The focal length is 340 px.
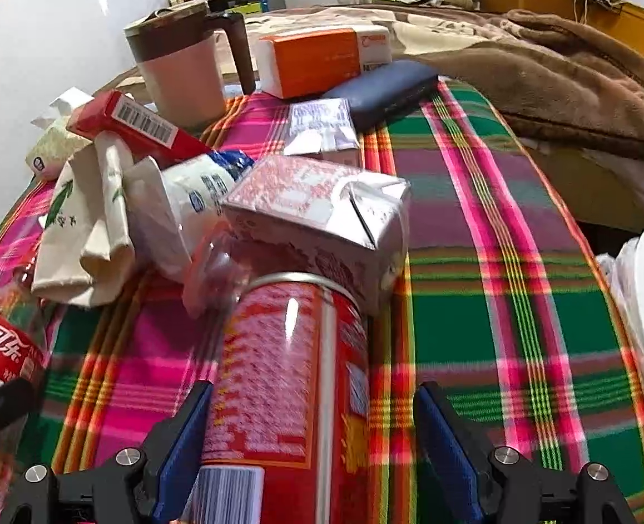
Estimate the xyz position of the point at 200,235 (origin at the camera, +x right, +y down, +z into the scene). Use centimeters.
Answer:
(-5.2, -1.2, 14.0)

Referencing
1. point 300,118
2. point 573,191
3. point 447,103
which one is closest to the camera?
point 300,118

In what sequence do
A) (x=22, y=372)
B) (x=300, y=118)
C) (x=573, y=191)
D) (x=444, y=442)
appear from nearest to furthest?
1. (x=444, y=442)
2. (x=22, y=372)
3. (x=300, y=118)
4. (x=573, y=191)

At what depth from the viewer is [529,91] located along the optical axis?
451 millimetres

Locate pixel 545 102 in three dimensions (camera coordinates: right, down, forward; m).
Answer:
(0.378, -0.285, 0.447)

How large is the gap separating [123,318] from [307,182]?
0.123m

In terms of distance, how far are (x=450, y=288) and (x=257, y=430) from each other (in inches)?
4.45

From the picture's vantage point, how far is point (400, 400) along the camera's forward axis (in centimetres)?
12.1

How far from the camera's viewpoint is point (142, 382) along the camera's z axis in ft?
0.448

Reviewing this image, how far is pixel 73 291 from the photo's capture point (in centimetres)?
14.4

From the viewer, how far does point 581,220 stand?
0.543 m

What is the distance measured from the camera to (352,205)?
4.71 inches

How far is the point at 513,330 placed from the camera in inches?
5.29

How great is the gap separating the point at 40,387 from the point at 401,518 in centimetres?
19.7

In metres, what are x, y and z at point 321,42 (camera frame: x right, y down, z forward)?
(0.001, -0.214, 0.284)

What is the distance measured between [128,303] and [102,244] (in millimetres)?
50

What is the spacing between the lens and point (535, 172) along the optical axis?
212 mm

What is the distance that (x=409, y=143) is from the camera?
24.4cm

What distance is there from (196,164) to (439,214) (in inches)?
5.19

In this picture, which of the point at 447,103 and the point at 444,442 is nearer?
the point at 444,442

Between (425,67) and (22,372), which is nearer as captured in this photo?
(22,372)

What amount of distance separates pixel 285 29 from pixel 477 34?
2.167ft

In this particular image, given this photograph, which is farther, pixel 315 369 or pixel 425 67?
pixel 425 67
